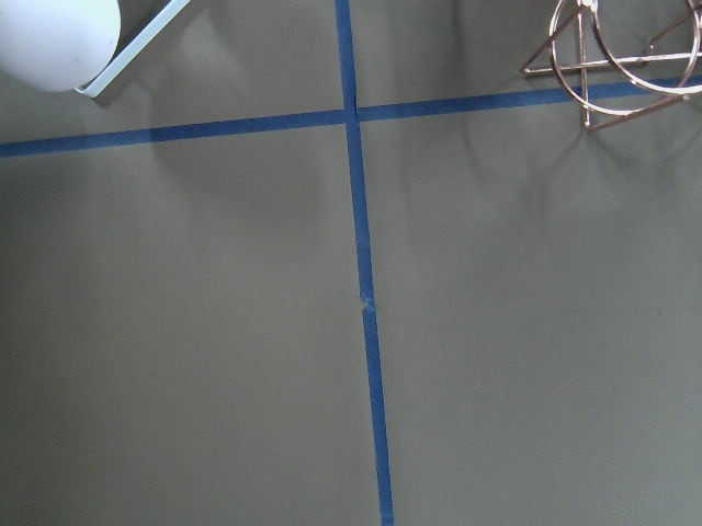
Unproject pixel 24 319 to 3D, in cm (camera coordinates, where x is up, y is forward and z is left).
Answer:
(-4.0, 38.4, 24.7)

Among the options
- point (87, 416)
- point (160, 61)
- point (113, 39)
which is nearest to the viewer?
point (113, 39)

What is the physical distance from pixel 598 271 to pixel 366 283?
16.6cm

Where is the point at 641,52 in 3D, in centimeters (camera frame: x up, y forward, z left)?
(14.7, 34.9, -19.9)

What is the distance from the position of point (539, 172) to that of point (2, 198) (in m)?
0.39

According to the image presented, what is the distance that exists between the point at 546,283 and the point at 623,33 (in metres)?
0.18

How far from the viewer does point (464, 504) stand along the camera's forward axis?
1.268ft

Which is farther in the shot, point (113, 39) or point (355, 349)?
point (355, 349)

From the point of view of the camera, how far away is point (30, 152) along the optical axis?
37.1 centimetres

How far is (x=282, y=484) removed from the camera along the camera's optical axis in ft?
1.28

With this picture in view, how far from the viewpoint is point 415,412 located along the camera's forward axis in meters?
0.38

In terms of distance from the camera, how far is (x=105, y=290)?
1.246 feet

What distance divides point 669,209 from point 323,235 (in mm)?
246

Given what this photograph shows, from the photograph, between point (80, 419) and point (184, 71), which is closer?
point (184, 71)

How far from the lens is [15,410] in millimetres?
392

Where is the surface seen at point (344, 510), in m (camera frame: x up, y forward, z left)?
(-0.187, 0.390, 0.005)

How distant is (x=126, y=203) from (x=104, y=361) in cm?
12.1

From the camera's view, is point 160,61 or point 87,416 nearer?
point 160,61

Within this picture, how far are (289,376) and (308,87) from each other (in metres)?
0.21

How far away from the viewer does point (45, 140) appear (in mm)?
370

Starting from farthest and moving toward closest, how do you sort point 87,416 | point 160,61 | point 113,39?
point 87,416
point 160,61
point 113,39

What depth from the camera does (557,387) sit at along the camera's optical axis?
0.38m

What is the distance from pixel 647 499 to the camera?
0.38m
